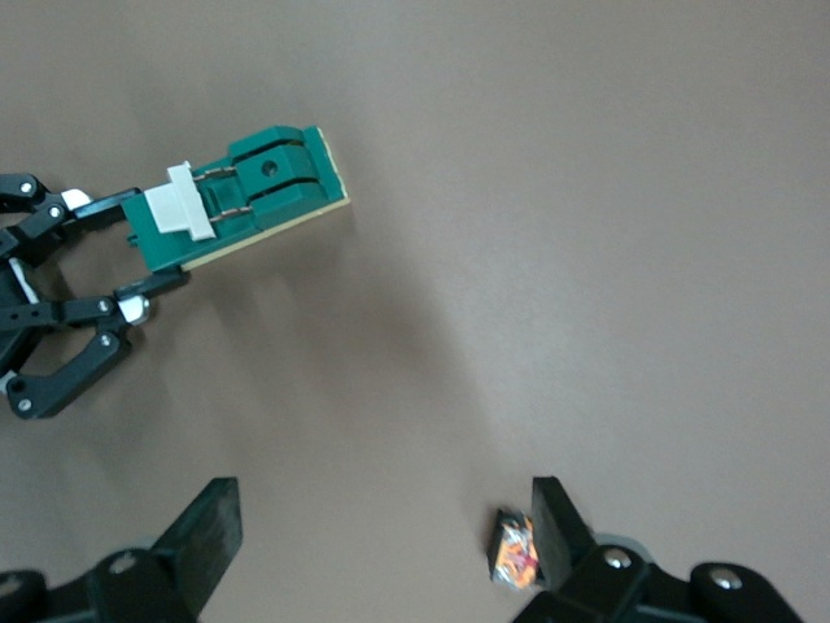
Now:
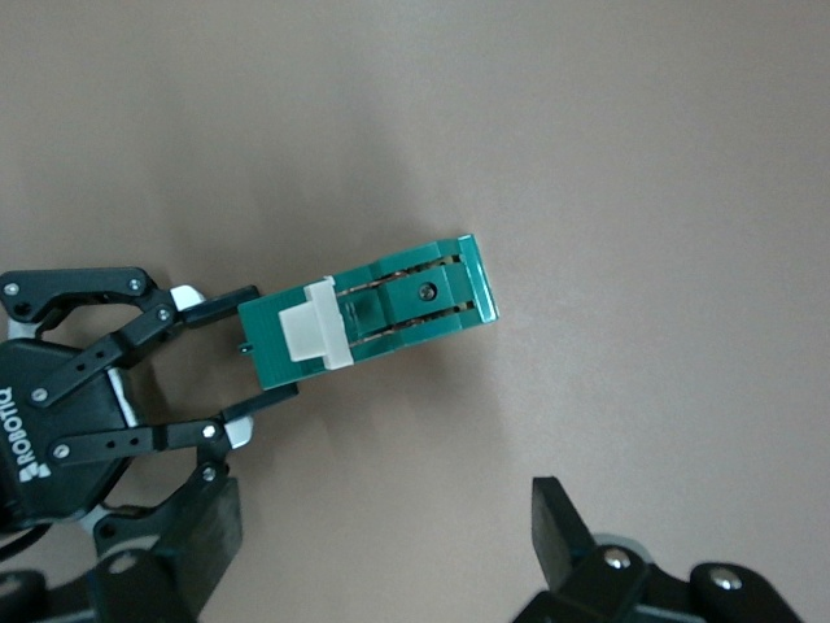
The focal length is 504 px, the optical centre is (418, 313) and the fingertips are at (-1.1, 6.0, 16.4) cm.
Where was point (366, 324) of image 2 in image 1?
[227, 205]
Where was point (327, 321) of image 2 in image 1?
[186, 197]
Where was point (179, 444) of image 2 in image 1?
[76, 315]
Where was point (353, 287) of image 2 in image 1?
[208, 170]
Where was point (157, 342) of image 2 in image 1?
[57, 240]
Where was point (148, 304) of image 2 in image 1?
[41, 205]
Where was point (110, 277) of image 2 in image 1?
[5, 182]
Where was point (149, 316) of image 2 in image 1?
[42, 213]
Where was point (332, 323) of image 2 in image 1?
[191, 200]
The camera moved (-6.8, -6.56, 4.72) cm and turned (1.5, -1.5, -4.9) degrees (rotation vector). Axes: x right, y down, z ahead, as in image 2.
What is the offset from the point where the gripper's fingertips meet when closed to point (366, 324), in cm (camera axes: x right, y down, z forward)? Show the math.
In image 1: (227, 205)
Lens distortion: small
Without the rotation = (227, 205) rotated by (-1.5, 1.5, 4.9) degrees = (252, 205)
Shift in y = 205 - 324 = -119 px
Pixels from centre = 205 - 313 = -108 px
Depth = (focal length * move down - pixels from centre * move ahead) / shift = (504 * (-6.56) - (-108) * 4.72) / (-119) = (-3306.24 - (-509.76)) / (-119) = -2796.48 / (-119) = 23.5 cm
Right of the camera = (x - centre x) * depth / focal length = (366 - 418) * 23.5 / 504 = -2.4 cm
Down from the camera = (y - centre y) * depth / focal length = (324 - 313) * 23.5 / 504 = 0.5 cm
Offset = (right, down, depth) - fingertips = (-2.4, 0.5, 23.5) - (-1.1, 6.0, 16.4) = (-1.3, -5.5, 7.1) cm
Between the fingers? no
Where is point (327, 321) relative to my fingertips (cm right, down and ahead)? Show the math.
In image 1: (186, 197)
Lens distortion: small
Without the rotation = (186, 197) rotated by (-1.5, 1.5, 4.9) degrees = (213, 194)
Shift in y = 194 - 321 = -127 px
Pixels from centre = 194 - 313 = -119 px
Depth = (focal length * move down - pixels from centre * move ahead) / shift = (504 * (-6.56) - (-119) * 4.72) / (-127) = (-3306.24 - (-561.68)) / (-127) = -2744.56 / (-127) = 21.6 cm
Right of the camera = (x - centre x) * depth / focal length = (327 - 418) * 21.6 / 504 = -3.9 cm
Down from the camera = (y - centre y) * depth / focal length = (321 - 313) * 21.6 / 504 = 0.3 cm
Offset = (right, down, depth) - fingertips = (-3.9, 0.3, 21.6) - (-1.1, 6.0, 16.4) = (-2.8, -5.7, 5.2) cm
Between the fingers? no
